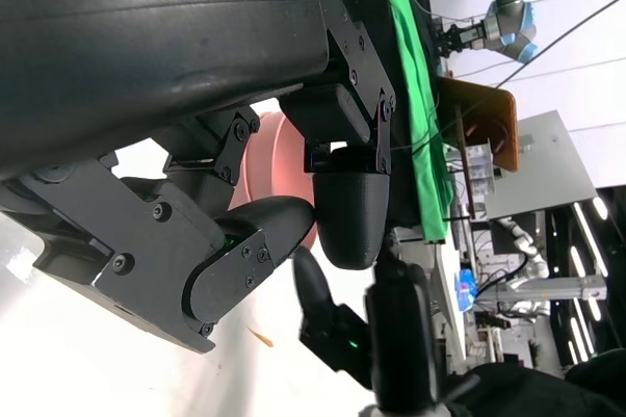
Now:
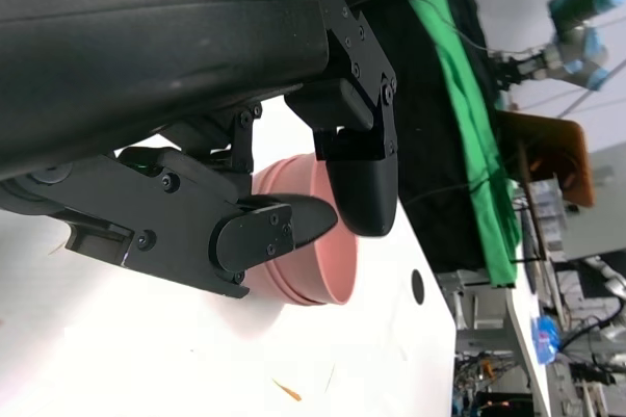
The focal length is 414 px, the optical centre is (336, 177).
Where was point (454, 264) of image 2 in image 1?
[392, 222]
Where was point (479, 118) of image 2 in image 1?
[424, 81]
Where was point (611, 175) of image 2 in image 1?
[532, 143]
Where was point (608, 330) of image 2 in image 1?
[513, 281]
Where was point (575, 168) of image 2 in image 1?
[505, 135]
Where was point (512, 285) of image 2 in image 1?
[442, 241]
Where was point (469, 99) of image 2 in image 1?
[417, 62]
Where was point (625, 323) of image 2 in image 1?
[527, 275]
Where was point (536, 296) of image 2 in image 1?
[458, 252]
